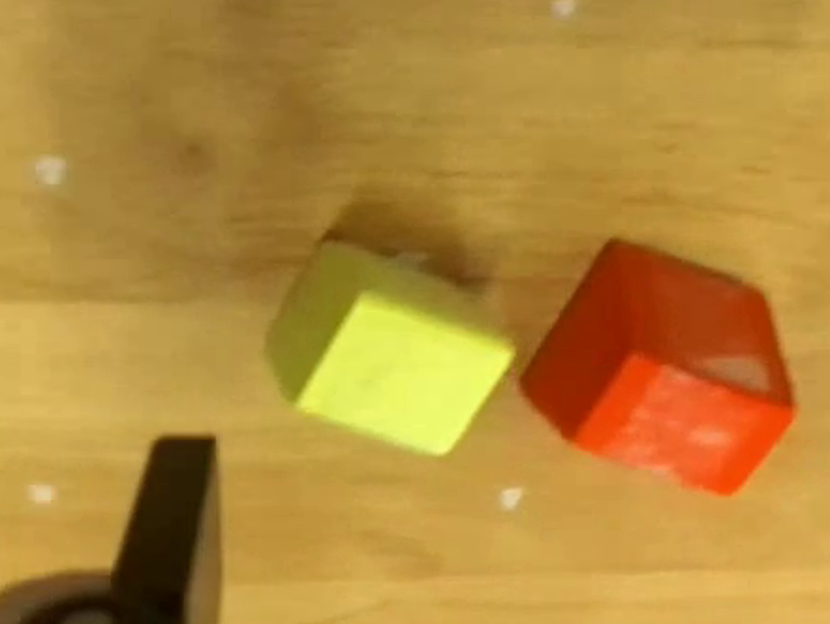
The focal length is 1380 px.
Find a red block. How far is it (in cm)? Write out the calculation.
Position in the image: (656, 380)
Edges: (562, 315), (785, 427)
Size in the image = sqrt((785 - 562)**2 + (427 - 315)**2) = 250 px
Physical size ~ 4.9 cm
Depth = focal length * physical size / size in the image = 1380 * 4.9 / 250 = 27.0 cm
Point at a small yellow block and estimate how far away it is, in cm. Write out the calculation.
Position in the image: (389, 348)
Edges: (286, 301), (484, 400)
Size in the image = sqrt((484 - 286)**2 + (400 - 301)**2) = 221 px
Physical size ~ 4.3 cm
Depth = focal length * physical size / size in the image = 1380 * 4.3 / 221 = 26.9 cm
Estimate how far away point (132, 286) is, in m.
0.27
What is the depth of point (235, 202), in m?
0.26
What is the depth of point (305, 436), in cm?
29.8
